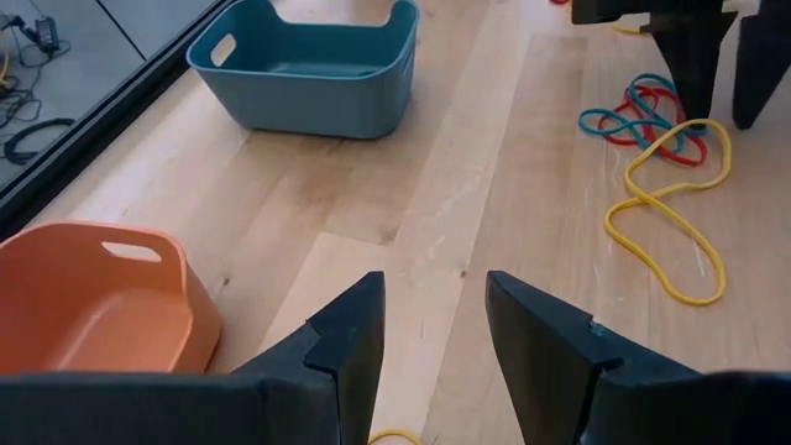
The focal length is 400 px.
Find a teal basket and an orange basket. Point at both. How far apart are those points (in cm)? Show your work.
Teal basket: pixel (314, 79), depth ≈ 24.6 cm
Orange basket: pixel (108, 309), depth ≈ 22.7 cm
Offset across the image ≈ 17.9 cm
Depth offset = 24.6 - 22.7 = 1.9 cm
Distance = √(offset across the image² + depth offset²) = √(17.9² + 1.9²) = 18.0 cm
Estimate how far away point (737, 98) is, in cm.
26.0
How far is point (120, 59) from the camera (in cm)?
206.4
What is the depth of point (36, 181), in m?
0.282
